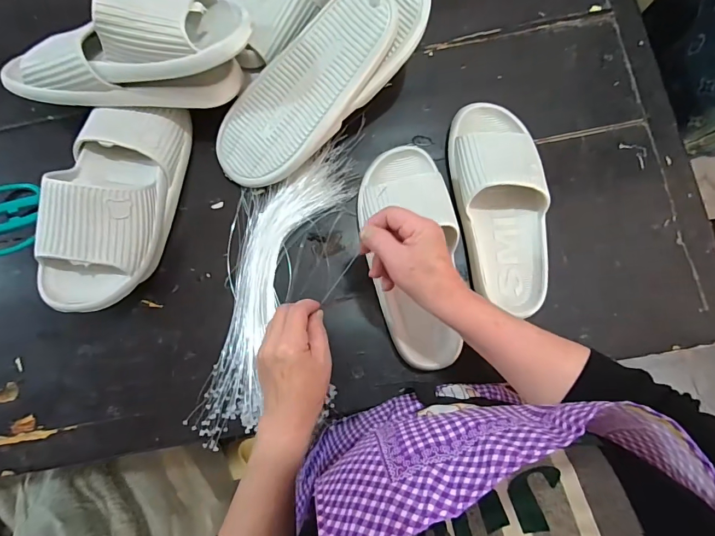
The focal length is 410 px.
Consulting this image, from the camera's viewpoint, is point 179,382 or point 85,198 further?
point 179,382

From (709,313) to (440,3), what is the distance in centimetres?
54.0

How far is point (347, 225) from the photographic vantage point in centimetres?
51.1

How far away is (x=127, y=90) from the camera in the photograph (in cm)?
46.3

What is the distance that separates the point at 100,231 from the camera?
0.42 m

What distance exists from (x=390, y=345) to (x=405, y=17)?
14.36 inches

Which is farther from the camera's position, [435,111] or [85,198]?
[435,111]

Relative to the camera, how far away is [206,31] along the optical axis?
44.8cm

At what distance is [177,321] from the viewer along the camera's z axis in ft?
1.60

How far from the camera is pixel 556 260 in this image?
51.1 centimetres

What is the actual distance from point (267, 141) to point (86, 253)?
0.735 feet

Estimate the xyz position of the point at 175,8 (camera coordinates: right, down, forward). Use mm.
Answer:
(-176, -251, 397)

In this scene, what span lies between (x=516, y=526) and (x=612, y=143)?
510 millimetres

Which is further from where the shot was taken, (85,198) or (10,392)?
(10,392)

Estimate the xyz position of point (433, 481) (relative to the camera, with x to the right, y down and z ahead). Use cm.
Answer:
(4.4, 12.2, 23.4)

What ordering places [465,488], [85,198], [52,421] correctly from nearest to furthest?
1. [465,488]
2. [85,198]
3. [52,421]

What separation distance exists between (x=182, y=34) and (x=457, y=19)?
37.7 centimetres

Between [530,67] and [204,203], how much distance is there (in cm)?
47.0

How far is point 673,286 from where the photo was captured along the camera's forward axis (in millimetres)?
507

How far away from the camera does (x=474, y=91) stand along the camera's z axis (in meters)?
0.55

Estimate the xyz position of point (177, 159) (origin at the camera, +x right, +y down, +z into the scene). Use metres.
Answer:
(-0.218, -0.131, 0.495)

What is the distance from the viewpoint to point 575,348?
359 millimetres

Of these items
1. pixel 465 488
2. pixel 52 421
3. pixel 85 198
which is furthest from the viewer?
pixel 52 421
